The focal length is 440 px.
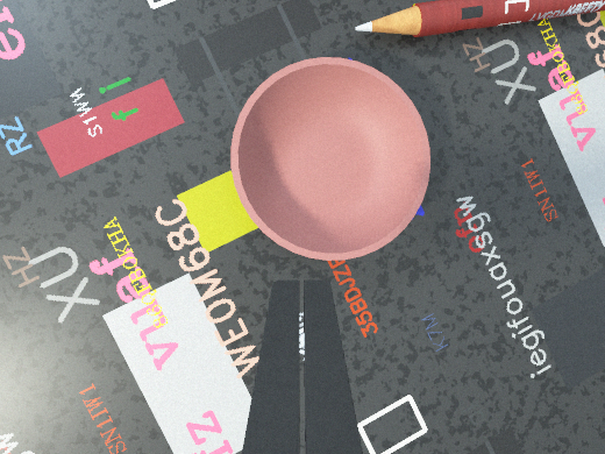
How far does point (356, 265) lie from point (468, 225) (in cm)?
6.0

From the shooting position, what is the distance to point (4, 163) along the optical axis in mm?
190

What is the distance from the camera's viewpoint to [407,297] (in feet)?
0.707

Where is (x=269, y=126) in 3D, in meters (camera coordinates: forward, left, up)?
(0.197, 0.015, 0.045)

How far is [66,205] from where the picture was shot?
0.194 m

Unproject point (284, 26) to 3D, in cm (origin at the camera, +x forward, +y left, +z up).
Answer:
(20.7, 0.8, 9.4)

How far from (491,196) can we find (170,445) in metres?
0.192

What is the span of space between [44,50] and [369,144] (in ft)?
0.491

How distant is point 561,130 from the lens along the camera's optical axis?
227 millimetres

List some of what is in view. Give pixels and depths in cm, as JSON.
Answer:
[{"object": "bowl", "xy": [331, 158], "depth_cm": 20.6}, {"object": "marker", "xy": [511, 7], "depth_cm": 20.8}]

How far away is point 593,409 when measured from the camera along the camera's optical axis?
22.9 cm

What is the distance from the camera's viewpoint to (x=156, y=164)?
199mm

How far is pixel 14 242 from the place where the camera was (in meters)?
0.191

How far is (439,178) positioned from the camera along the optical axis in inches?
8.57

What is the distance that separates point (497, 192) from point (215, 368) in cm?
16.1
